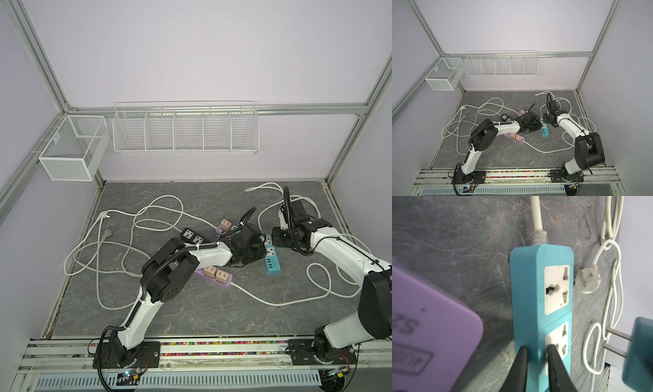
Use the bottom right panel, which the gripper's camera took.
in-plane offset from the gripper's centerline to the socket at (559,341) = 0.022 metres right, 0.000 metres up
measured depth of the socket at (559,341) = 0.103 metres
